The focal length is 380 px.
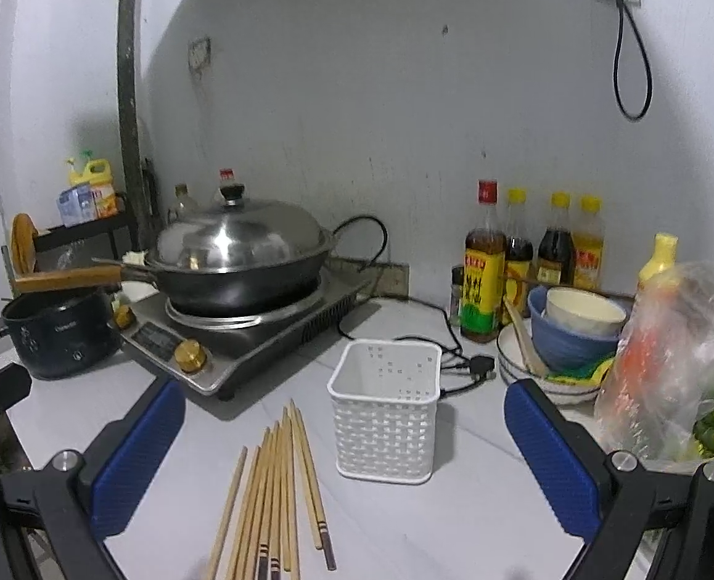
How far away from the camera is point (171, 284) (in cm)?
49.9

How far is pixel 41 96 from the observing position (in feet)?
2.57

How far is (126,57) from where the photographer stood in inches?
34.41

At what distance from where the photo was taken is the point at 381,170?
2.388ft

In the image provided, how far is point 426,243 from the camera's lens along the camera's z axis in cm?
73.5

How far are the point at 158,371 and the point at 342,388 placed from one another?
0.37 meters

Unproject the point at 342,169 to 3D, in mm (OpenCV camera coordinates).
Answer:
(-30, -254, 770)

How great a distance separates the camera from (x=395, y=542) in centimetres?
28.7

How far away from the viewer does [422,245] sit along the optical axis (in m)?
0.74

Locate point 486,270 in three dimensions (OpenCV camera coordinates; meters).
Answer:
(0.199, -0.028, 0.559)

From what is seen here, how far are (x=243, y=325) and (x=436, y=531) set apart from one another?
373mm

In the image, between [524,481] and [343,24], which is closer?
[524,481]

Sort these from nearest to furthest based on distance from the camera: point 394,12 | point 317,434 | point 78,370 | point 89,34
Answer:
point 317,434
point 78,370
point 394,12
point 89,34

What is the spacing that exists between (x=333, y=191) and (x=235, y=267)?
0.37 meters

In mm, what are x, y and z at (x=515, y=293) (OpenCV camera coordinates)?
(267, 9, 597)

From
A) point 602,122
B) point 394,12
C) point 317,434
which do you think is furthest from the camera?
point 394,12

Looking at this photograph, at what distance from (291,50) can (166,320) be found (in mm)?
635

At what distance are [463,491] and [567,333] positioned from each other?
8.52 inches

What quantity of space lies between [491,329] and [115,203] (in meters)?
1.11

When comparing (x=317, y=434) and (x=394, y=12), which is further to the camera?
(x=394, y=12)

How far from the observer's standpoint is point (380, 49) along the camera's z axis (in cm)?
63.1

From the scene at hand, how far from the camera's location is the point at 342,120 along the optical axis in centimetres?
72.9

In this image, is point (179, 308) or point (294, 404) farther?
point (179, 308)
